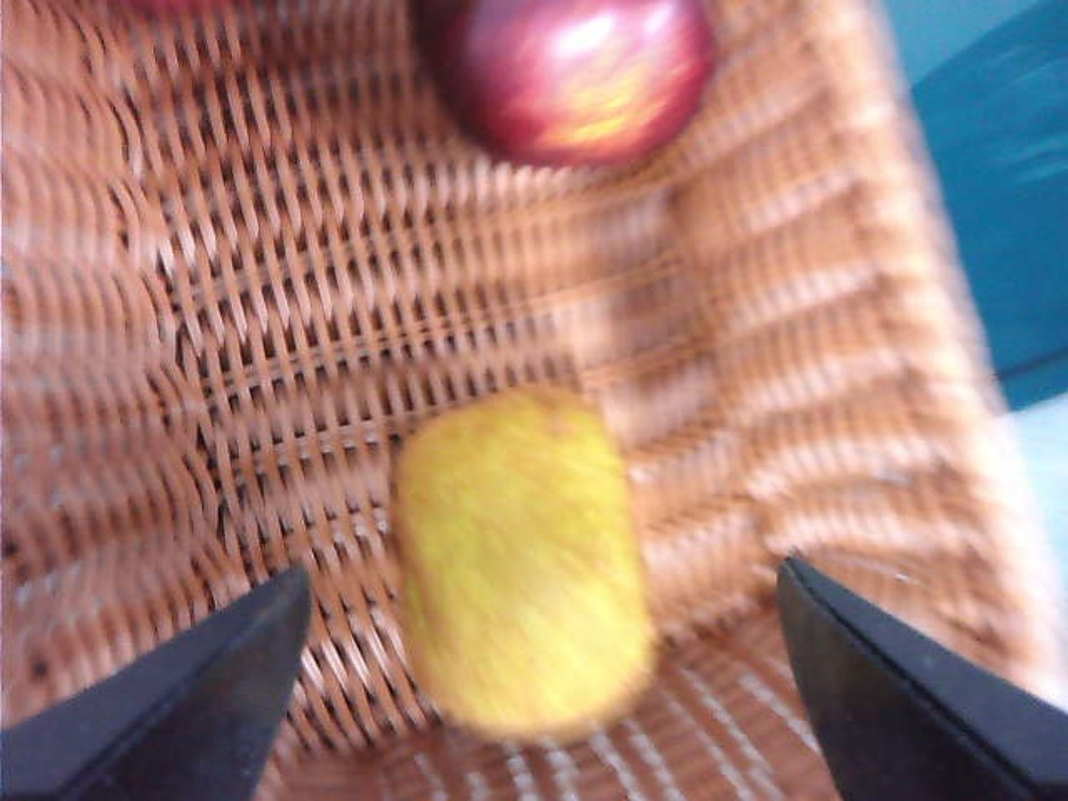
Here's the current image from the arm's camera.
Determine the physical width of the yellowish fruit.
0.048 m.
